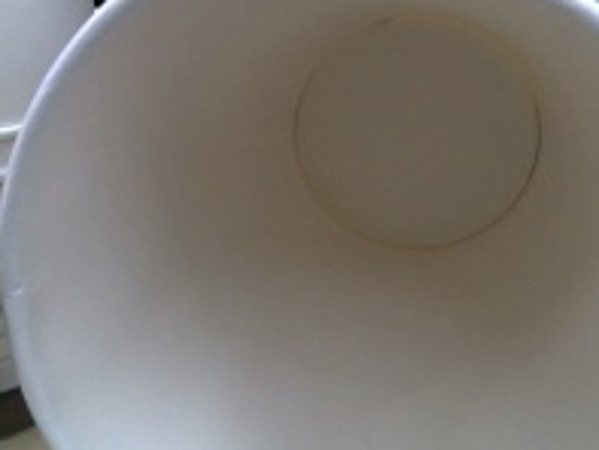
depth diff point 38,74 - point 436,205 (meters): 0.039
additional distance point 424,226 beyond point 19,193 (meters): 0.069
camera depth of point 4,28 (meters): 0.155
